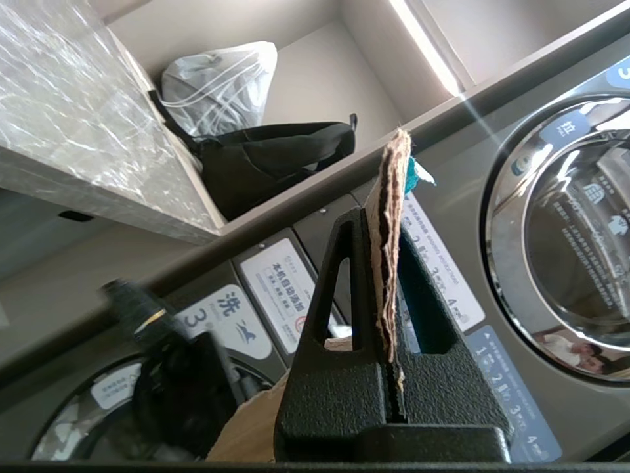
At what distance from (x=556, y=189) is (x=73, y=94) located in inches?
29.61

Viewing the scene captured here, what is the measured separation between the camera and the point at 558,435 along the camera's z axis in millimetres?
682

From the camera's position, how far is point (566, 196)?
0.737 metres

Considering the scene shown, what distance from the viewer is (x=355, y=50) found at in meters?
1.091

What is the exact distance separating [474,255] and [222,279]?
0.455 m

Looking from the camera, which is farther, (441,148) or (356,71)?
(356,71)

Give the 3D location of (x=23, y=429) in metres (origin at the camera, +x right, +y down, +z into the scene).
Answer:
(-0.530, 0.351, 0.783)

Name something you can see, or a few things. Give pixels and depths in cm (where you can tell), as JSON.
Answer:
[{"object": "washing machine door", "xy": [618, 230], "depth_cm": 72.6}, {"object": "scrap", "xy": [393, 170]}]

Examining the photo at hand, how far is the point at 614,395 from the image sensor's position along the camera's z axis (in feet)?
2.270

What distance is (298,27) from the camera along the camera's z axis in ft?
3.760

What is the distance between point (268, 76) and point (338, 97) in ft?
0.606

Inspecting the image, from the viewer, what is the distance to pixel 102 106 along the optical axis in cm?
59.1

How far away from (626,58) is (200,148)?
2.782ft

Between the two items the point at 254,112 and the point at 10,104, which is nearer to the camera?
the point at 10,104

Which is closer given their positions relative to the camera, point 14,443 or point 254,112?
point 14,443

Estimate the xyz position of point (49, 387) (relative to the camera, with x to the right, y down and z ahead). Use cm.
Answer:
(-49.3, 28.2, 80.0)

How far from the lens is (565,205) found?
2.414ft

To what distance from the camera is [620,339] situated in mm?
710
